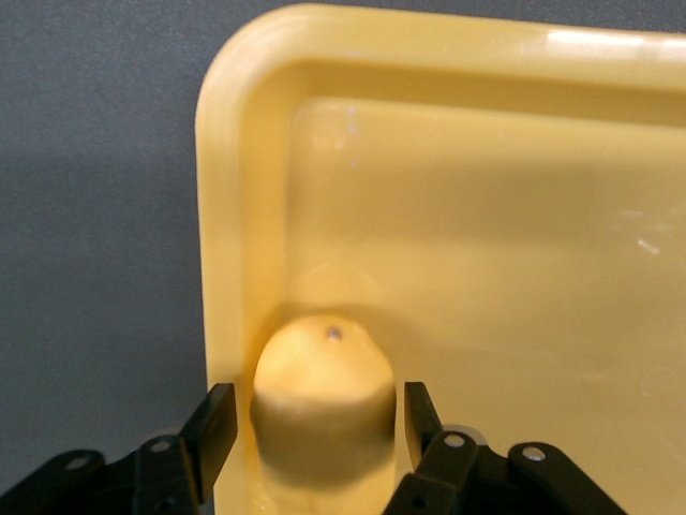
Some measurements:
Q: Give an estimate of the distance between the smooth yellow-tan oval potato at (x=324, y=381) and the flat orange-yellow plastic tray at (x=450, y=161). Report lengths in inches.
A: 3.6
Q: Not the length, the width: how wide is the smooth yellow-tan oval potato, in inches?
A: 2.1
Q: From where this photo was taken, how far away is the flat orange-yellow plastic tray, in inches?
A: 6.2
